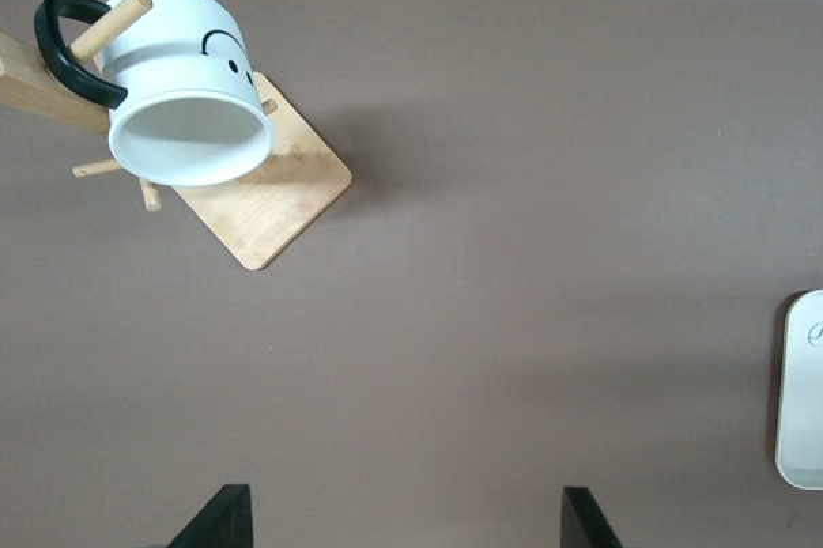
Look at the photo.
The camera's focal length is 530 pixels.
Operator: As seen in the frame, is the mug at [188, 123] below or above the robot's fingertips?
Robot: Above
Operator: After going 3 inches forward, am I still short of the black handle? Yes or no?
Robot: Yes
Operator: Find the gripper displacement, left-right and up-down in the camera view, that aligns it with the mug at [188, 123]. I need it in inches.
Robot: Left by 6 inches, up by 7 inches
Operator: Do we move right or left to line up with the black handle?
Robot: Left
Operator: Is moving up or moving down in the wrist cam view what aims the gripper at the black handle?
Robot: Up
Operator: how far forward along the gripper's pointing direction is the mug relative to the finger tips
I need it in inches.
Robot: 8 inches
